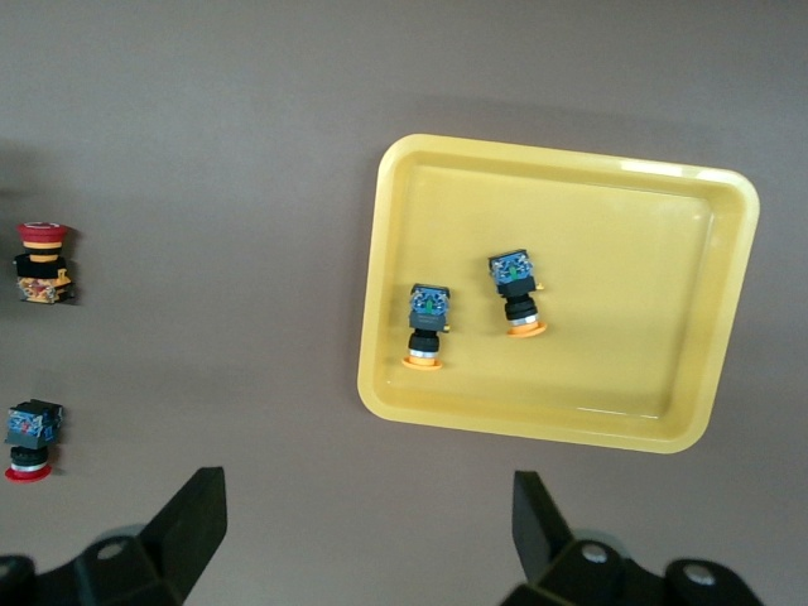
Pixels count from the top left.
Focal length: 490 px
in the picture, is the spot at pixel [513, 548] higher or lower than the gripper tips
lower

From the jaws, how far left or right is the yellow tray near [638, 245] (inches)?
9 to the right

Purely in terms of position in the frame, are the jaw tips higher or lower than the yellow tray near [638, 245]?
lower

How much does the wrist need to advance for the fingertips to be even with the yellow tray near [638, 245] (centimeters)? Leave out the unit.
30

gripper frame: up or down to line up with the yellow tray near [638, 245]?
up

